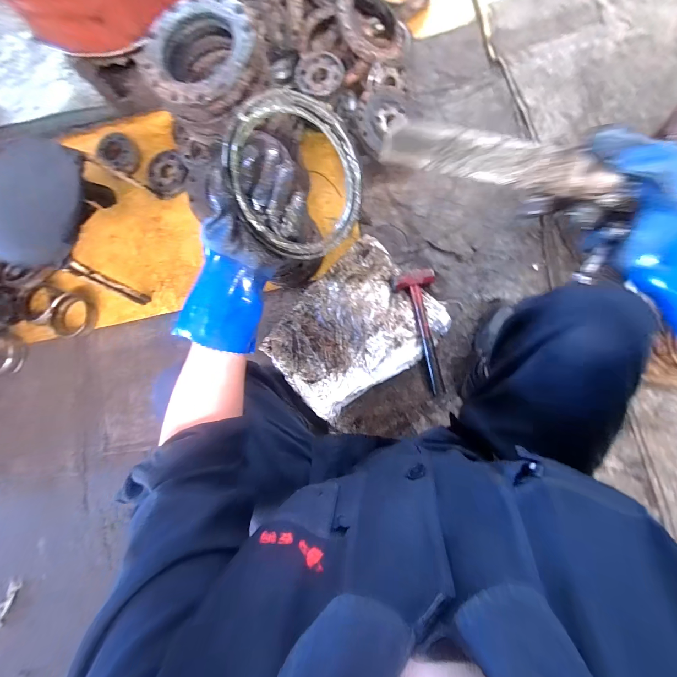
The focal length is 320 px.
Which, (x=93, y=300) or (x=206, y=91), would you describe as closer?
(x=206, y=91)

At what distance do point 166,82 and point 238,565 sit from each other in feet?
2.26

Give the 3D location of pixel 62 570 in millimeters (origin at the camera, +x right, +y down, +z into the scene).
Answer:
(-856, 720, 981)

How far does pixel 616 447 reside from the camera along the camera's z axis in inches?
28.77

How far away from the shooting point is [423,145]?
32.1 cm

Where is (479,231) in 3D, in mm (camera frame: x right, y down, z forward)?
(374, -283, 841)

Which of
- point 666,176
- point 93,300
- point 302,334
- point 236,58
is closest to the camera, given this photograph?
point 666,176

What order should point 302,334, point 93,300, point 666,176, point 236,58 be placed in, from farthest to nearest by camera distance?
point 93,300 → point 302,334 → point 236,58 → point 666,176

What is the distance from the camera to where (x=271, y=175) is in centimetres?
35.3

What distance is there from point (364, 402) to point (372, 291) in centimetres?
29.2

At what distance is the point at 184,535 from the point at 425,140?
1.390 ft

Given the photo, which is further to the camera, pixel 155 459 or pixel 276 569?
pixel 155 459

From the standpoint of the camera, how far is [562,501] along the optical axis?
0.23 meters

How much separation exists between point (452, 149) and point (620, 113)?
884 millimetres

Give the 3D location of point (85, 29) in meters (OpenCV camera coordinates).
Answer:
(-0.577, -0.703, 0.720)

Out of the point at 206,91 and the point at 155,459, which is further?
the point at 206,91

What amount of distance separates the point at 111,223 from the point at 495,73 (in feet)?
4.10

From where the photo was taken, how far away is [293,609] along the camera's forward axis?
0.22m

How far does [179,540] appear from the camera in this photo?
25.6 cm

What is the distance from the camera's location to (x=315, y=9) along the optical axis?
0.87 meters

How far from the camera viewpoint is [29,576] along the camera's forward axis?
3.173ft

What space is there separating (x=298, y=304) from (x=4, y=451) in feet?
3.87

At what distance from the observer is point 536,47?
86.7cm
